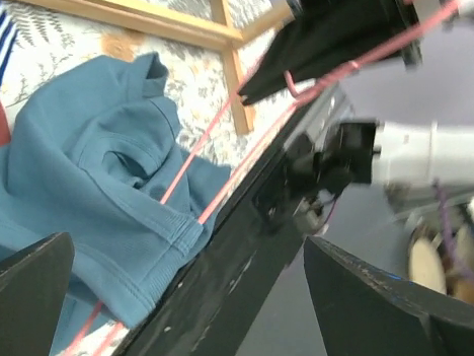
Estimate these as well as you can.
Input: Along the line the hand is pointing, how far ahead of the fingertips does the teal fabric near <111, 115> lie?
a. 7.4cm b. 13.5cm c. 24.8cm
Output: c. 24.8cm
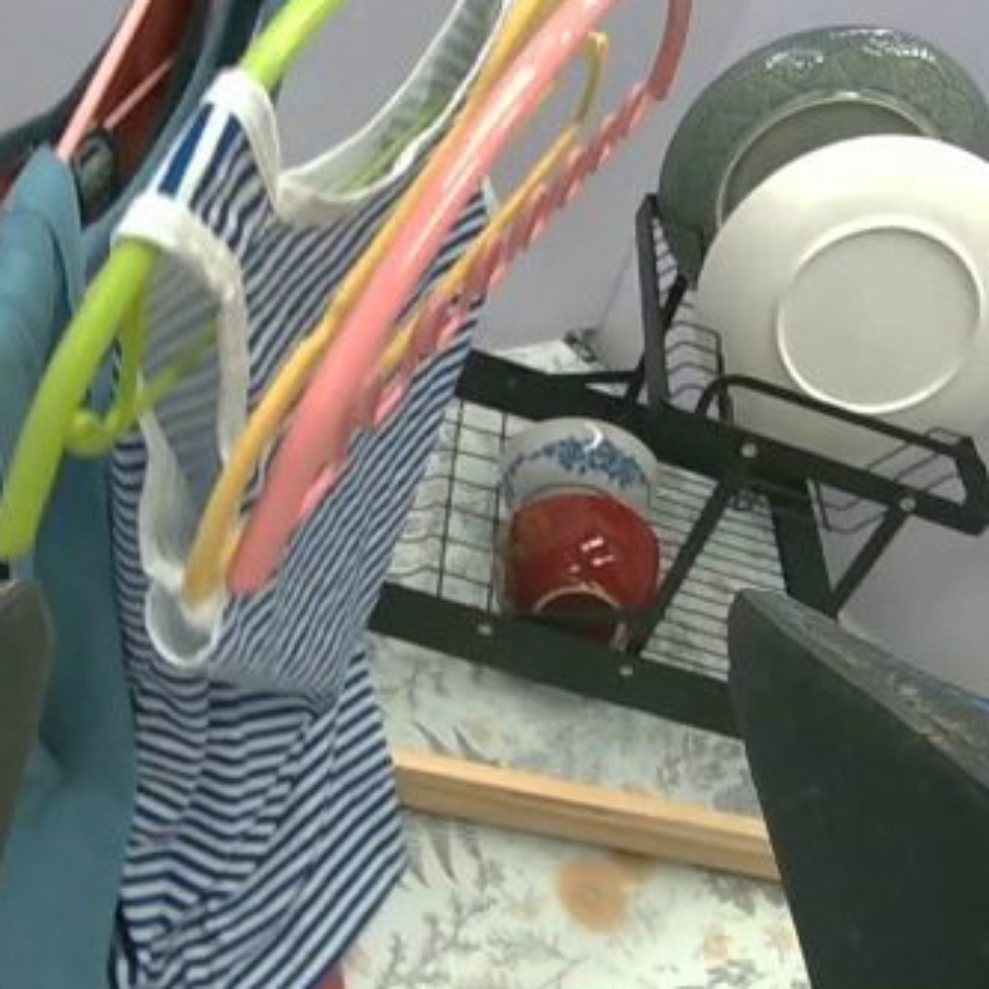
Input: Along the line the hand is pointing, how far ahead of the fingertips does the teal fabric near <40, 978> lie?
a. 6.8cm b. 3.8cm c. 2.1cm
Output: a. 6.8cm
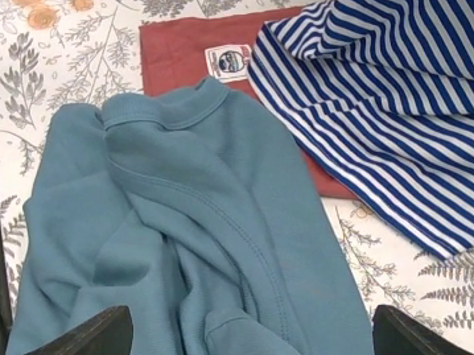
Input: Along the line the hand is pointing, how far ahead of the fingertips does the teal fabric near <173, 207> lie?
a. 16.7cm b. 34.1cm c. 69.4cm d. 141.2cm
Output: a. 16.7cm
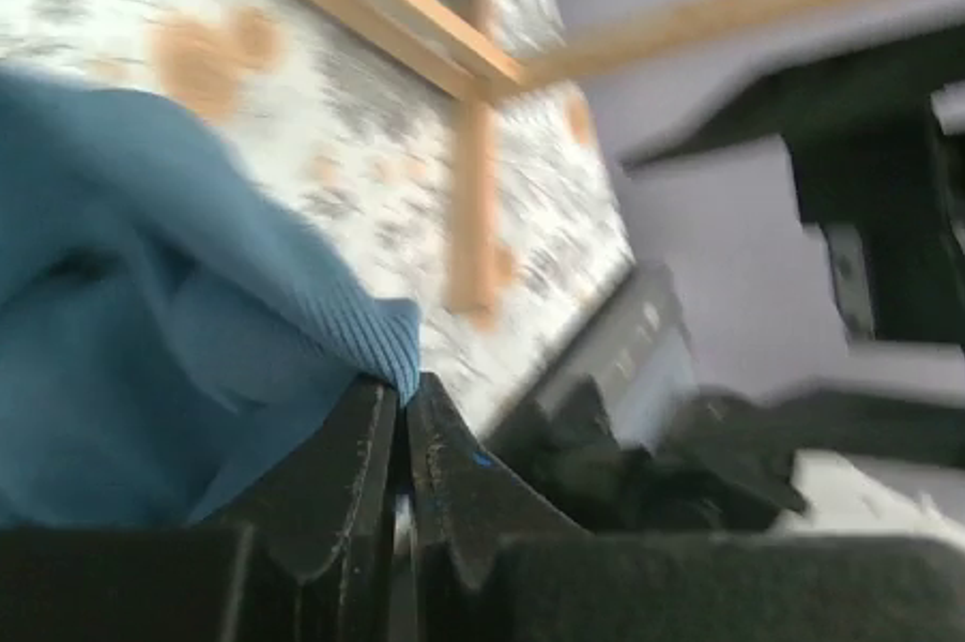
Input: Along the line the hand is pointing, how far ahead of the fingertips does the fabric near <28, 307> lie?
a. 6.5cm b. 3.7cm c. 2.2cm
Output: a. 6.5cm
